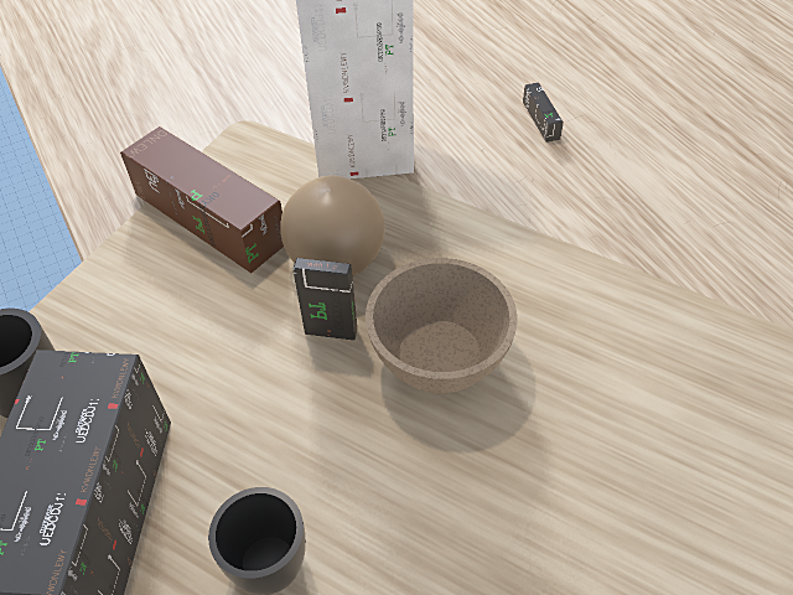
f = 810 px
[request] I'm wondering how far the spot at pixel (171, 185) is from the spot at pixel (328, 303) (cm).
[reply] 14.6 cm
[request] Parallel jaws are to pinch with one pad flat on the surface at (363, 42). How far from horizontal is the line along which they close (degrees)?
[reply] 0 deg
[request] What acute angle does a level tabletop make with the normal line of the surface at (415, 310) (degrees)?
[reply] 28 deg
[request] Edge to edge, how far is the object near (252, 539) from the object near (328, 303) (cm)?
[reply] 12.2 cm
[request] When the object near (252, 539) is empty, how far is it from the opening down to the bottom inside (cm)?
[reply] 4.0 cm
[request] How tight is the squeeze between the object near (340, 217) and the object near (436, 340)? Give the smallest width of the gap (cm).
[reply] 2.7 cm
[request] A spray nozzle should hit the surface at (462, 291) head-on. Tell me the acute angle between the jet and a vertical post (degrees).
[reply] 69 deg
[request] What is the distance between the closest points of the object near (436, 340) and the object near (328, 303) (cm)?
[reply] 1.1 cm
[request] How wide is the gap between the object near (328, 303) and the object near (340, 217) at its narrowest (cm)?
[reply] 2.0 cm
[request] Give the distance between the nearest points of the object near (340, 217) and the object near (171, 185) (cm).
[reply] 0.5 cm
